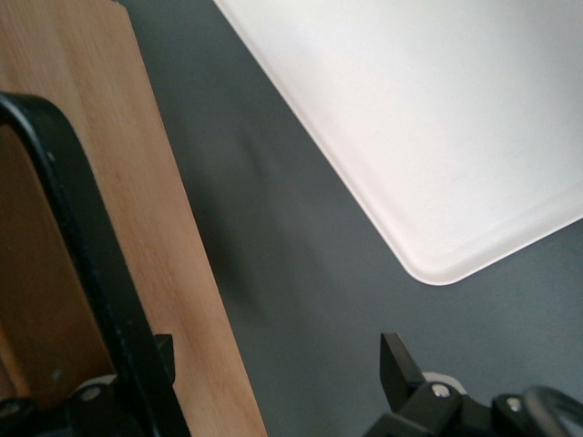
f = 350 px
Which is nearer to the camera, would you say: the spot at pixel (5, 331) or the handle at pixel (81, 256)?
The handle at pixel (81, 256) is nearer the lens.
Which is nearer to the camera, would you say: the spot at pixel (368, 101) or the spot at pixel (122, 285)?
The spot at pixel (122, 285) is nearer the lens.
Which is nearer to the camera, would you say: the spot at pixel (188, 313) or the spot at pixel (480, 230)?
The spot at pixel (188, 313) is nearer the lens.
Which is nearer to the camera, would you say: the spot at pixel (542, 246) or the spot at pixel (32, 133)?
The spot at pixel (32, 133) is nearer the lens.
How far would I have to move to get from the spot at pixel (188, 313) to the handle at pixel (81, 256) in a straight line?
Straight line: 9.6 centimeters.
